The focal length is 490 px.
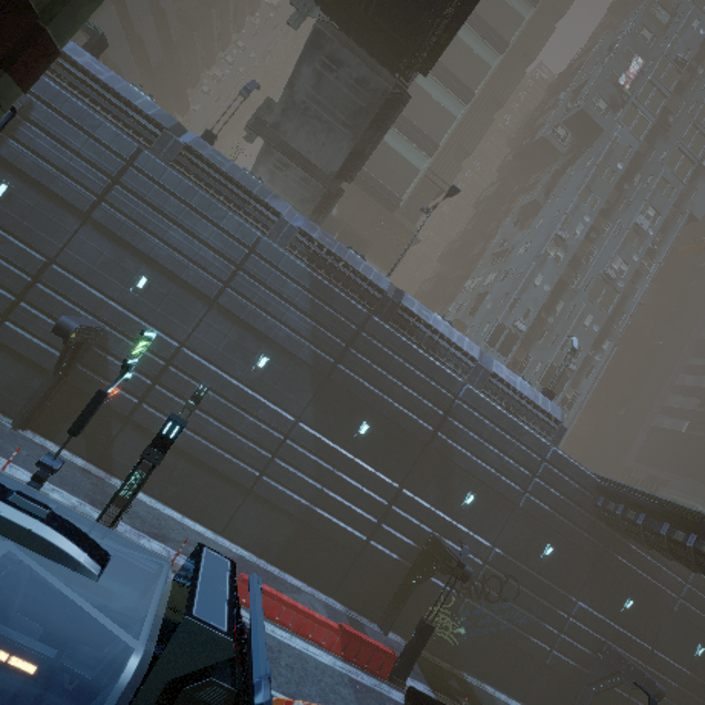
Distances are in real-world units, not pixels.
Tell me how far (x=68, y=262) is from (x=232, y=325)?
690 centimetres

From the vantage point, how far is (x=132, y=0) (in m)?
35.0

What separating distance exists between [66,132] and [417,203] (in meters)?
30.7

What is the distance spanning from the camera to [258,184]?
74.7 feet

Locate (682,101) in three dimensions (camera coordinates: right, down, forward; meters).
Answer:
(32.39, -24.55, 45.88)

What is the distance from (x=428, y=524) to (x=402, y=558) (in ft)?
6.65

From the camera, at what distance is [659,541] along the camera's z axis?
21.7 metres

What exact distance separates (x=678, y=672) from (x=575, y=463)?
14.0 m

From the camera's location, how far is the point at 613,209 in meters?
44.1

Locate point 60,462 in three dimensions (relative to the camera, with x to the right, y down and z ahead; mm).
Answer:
(-5645, 2114, 9871)

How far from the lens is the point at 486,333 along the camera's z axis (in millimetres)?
39841

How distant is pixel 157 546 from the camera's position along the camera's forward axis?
17.6 metres

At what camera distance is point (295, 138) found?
991 inches

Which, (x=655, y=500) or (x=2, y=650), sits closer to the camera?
(x=2, y=650)

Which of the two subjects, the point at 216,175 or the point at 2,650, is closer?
the point at 2,650

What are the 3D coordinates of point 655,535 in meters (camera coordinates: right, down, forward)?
(14.05, 8.44, 22.27)

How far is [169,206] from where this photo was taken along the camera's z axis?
21.1 metres

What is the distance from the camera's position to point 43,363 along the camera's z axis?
20.2 metres

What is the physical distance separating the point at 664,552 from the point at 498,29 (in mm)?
43408

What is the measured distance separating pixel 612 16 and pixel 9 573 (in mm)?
85712

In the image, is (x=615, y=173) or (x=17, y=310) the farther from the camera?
(x=615, y=173)

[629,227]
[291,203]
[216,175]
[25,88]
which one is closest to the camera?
[25,88]

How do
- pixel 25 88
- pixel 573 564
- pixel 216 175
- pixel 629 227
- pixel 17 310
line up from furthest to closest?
pixel 629 227, pixel 573 564, pixel 216 175, pixel 17 310, pixel 25 88
